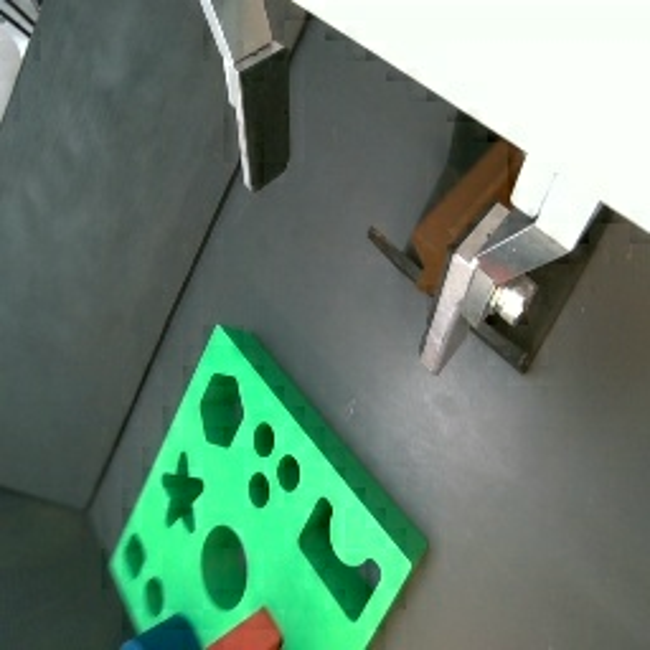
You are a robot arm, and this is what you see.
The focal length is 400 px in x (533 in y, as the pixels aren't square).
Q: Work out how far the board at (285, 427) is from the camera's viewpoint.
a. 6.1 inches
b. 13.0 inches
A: b
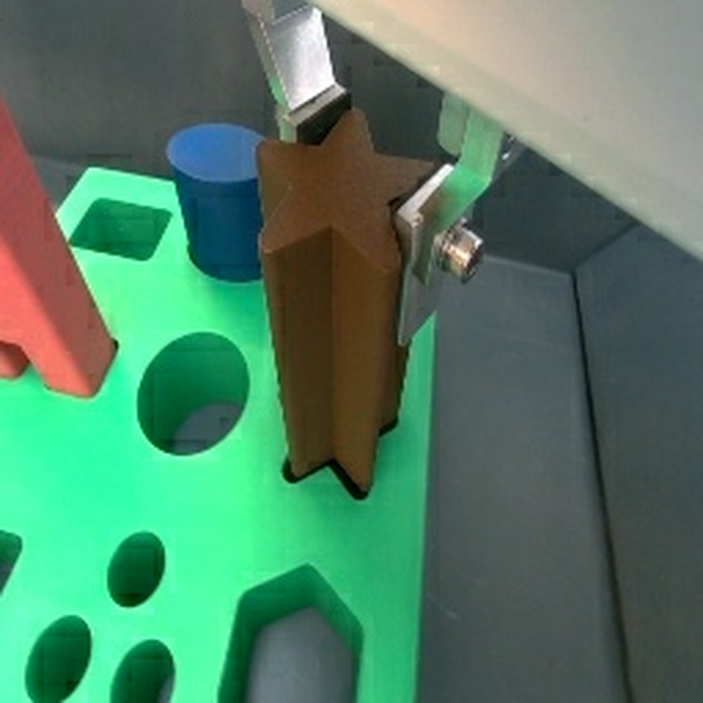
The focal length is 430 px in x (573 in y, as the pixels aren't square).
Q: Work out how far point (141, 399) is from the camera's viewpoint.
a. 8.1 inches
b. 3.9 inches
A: a
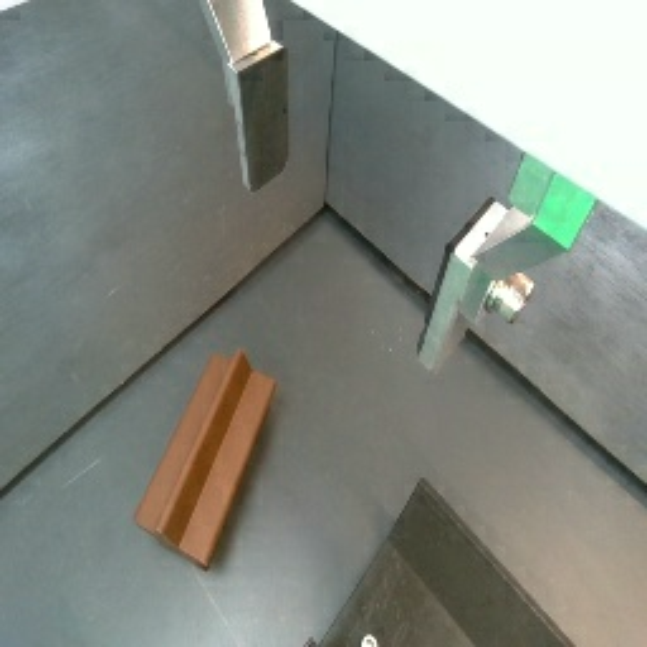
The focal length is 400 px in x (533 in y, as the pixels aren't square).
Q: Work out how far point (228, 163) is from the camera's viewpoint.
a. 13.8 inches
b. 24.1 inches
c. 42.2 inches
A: a
